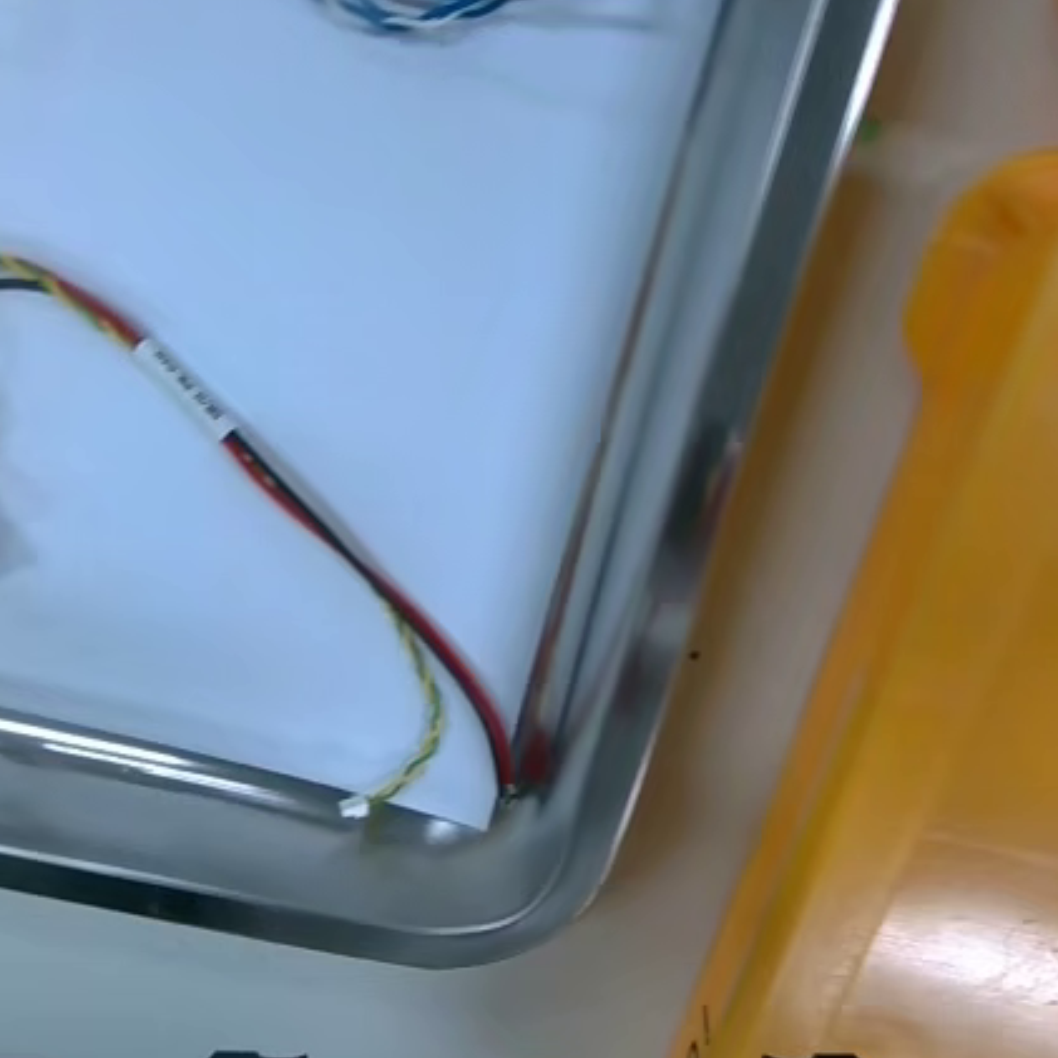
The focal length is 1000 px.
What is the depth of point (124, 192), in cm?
18.3
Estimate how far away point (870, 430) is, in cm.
20.4
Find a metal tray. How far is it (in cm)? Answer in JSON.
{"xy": [810, 8], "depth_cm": 14.9}
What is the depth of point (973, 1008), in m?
0.260
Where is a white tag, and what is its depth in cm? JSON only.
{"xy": [157, 360], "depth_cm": 19.5}
